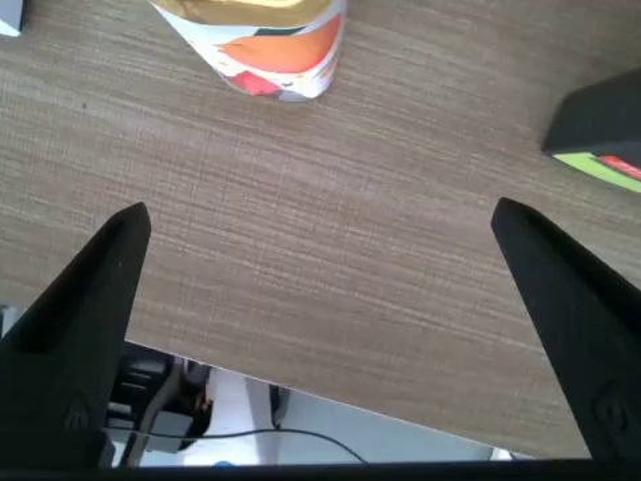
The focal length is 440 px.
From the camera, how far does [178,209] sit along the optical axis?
252 mm

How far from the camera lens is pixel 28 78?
0.781 feet

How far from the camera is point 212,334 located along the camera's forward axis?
0.264 metres

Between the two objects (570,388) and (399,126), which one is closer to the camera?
(570,388)

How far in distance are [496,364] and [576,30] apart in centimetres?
20.0

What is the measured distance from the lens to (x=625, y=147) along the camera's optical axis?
0.201m

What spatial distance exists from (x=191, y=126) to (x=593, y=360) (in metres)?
0.221

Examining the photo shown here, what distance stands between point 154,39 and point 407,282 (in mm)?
205

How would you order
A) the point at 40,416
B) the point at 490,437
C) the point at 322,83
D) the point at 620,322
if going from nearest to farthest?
the point at 40,416, the point at 620,322, the point at 322,83, the point at 490,437

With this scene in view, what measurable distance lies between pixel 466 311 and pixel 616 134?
123 millimetres

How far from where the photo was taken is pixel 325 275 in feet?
0.865

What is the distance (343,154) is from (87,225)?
15.8cm

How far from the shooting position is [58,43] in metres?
0.238

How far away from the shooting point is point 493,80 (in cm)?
25.4

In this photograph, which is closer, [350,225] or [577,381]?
[577,381]

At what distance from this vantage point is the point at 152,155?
0.811 ft

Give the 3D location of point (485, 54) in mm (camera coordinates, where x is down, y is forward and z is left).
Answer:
(-105, 253, -92)

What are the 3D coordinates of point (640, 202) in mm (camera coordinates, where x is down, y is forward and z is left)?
(-22, 271, -187)

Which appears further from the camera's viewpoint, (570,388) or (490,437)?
(490,437)

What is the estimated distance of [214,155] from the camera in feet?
0.819

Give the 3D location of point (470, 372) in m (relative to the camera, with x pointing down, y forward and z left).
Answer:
(0.083, 0.283, -0.094)

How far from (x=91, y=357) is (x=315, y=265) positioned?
0.604 feet

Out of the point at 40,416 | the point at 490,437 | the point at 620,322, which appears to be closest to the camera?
the point at 40,416
